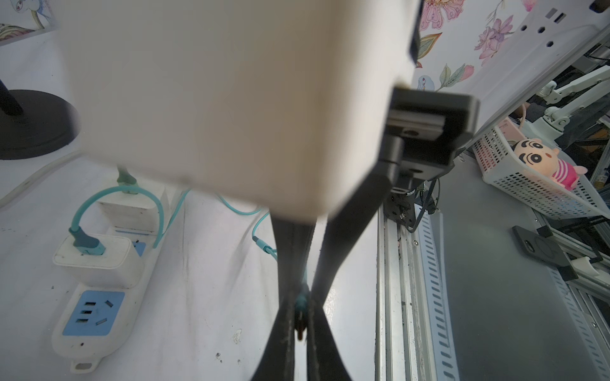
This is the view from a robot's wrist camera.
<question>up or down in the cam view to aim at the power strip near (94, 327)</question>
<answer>Down</answer>
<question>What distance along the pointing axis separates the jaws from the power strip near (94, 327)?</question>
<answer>About 5.4cm</answer>
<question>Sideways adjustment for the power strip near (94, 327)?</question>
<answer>18.5cm left</answer>
